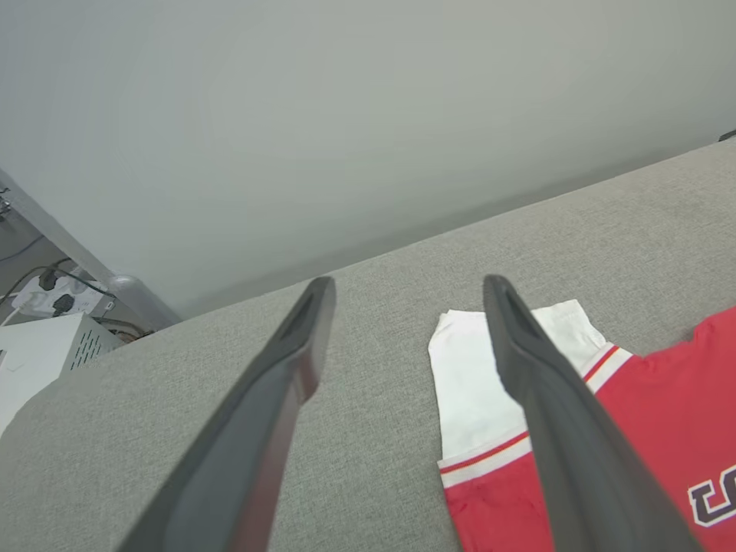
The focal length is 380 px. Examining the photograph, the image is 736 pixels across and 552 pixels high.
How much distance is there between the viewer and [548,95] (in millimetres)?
504

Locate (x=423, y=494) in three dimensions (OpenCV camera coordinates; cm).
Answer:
(3.7, 14.5, 24.8)

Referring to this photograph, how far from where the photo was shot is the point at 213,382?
329mm

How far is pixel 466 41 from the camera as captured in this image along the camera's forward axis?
422 mm

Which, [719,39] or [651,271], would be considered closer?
[651,271]

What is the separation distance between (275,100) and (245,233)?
218 millimetres

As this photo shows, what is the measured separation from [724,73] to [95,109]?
35.39 inches

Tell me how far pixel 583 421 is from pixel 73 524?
1.207 feet

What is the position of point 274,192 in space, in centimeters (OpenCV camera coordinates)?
(-13.1, -11.9, 53.0)

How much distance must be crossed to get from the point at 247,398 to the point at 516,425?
9.44 inches

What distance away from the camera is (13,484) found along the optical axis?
31.7cm

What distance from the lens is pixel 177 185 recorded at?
48.8cm

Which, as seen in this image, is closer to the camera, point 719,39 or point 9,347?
point 719,39

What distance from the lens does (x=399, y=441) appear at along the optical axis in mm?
270

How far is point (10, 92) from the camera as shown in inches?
14.30

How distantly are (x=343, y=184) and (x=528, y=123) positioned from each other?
290 mm

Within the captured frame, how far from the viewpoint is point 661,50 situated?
48.4 centimetres

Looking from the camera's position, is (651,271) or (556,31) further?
(556,31)

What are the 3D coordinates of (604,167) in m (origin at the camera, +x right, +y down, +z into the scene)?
(0.438, -0.201, 0.652)

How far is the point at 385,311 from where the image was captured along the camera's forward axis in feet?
1.13

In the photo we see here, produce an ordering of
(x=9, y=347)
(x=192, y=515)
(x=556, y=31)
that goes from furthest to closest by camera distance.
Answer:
(x=9, y=347)
(x=556, y=31)
(x=192, y=515)

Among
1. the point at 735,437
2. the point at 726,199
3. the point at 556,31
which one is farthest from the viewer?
the point at 556,31

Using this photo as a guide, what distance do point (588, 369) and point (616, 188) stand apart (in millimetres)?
266
